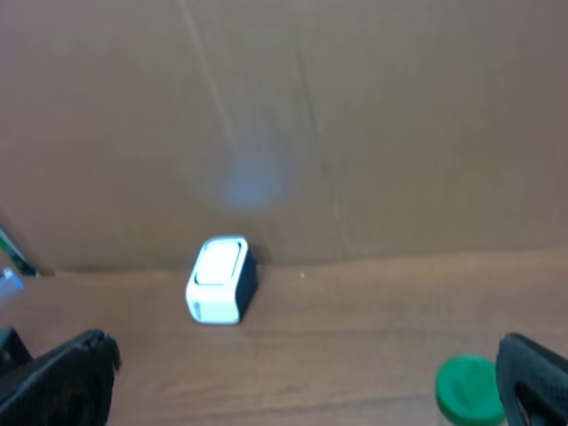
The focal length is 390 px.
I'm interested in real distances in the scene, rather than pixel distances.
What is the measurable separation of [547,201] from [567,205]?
0.028 metres

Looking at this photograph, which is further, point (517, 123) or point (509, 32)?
point (517, 123)

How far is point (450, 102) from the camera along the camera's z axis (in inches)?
19.42

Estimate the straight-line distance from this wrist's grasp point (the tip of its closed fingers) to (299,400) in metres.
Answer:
0.433

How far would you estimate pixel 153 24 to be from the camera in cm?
55.3

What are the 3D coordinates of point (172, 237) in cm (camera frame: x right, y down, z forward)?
(-22.2, 4.9, 78.9)

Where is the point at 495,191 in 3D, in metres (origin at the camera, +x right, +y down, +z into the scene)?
(0.312, -0.032, 0.542)

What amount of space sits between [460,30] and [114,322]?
0.729 m

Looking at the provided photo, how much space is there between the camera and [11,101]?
0.714 m

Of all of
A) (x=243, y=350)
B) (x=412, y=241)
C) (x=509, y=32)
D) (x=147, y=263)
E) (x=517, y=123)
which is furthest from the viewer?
(x=147, y=263)

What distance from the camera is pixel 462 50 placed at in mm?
457

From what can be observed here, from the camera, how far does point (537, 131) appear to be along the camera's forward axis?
48.1 cm

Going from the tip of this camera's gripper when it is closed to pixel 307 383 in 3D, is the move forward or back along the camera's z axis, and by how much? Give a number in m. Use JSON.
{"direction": "forward", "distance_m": 0.400}

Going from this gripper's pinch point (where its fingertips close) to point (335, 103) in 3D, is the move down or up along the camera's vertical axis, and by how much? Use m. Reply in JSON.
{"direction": "up", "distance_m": 0.189}

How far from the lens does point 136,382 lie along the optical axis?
1.922ft

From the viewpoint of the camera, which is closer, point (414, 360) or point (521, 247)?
point (414, 360)

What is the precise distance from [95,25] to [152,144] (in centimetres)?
19.2

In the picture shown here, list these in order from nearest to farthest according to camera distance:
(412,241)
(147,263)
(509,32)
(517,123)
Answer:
(509,32) < (517,123) < (412,241) < (147,263)

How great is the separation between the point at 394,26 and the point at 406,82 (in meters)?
0.071

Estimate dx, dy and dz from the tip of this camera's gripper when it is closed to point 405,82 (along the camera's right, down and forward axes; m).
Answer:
(0.154, -0.208, 0.401)

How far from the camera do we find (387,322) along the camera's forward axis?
0.541 metres

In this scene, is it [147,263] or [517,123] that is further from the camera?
[147,263]

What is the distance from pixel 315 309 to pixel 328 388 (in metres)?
0.141

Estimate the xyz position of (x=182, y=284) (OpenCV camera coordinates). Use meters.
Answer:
(-0.196, 0.140, 0.767)

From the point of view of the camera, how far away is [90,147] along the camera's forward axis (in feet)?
2.368

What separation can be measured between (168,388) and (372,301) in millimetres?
321

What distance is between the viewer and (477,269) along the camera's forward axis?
572mm
